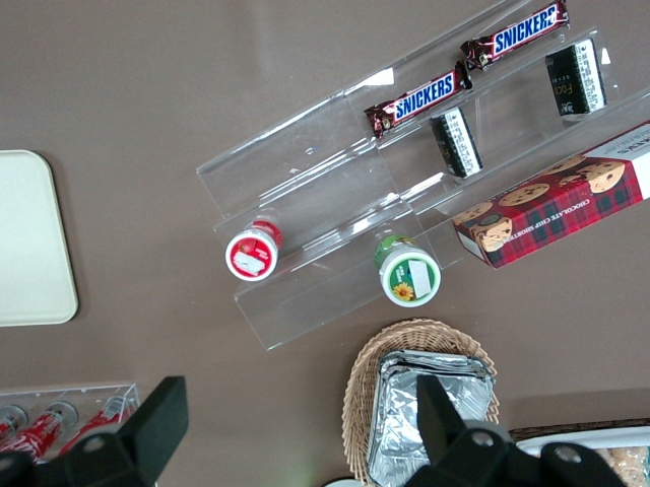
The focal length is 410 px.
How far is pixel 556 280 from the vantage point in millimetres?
618

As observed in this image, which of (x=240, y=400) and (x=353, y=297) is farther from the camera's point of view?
(x=240, y=400)

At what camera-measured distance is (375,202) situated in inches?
22.90

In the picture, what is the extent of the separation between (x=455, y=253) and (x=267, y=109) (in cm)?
31.6

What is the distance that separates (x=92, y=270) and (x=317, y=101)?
41.0 centimetres

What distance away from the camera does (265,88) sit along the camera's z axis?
1.793ft

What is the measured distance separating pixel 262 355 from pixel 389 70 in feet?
1.506

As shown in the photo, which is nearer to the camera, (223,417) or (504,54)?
(504,54)

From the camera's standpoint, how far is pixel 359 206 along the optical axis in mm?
583

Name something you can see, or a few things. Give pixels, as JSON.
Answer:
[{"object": "tray", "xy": [30, 233]}]

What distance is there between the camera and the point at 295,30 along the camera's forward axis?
53.2cm

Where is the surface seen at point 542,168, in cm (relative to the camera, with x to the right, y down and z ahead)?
(29.9, -10.1, 57.3)

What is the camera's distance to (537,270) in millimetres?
613

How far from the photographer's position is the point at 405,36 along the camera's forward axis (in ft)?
1.753

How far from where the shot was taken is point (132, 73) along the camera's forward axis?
0.537 metres

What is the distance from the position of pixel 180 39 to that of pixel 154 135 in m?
0.130

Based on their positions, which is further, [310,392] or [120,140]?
[310,392]

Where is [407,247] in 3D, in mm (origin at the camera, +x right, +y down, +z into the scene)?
(73, 6, 384)
